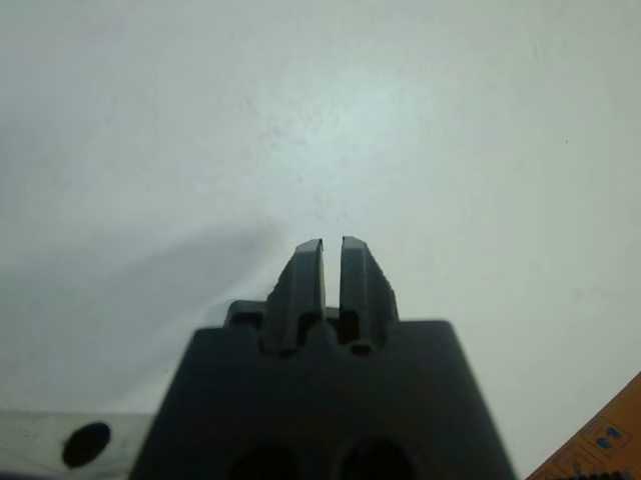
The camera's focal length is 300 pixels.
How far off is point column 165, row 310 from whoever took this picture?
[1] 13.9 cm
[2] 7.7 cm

[1] 13.9 cm

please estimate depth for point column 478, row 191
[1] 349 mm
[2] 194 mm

[2] 194 mm

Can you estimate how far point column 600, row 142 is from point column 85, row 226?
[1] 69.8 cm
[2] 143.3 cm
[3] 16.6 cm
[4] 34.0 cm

[4] 34.0 cm

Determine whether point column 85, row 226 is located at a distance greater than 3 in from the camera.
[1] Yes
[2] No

[1] Yes

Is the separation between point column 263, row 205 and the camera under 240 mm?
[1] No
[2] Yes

[2] Yes

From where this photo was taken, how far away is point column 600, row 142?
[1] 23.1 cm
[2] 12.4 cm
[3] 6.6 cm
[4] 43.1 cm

[1] 23.1 cm

